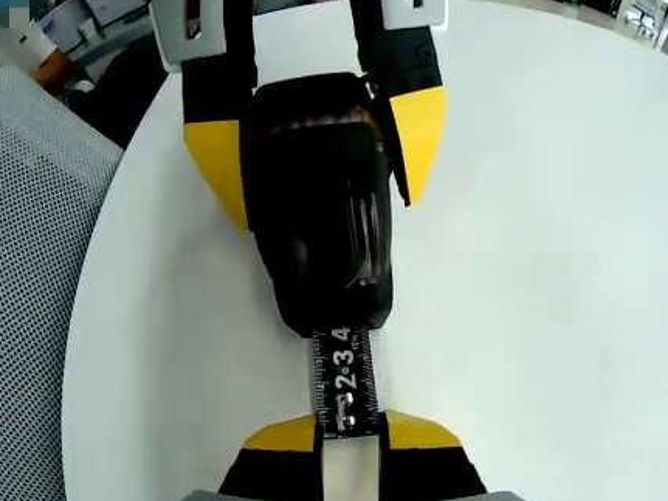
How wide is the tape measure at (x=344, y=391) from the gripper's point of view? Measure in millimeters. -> Around 22 millimeters, I'd say.
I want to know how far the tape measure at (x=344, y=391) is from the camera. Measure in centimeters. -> I'd say 11.3 centimeters.
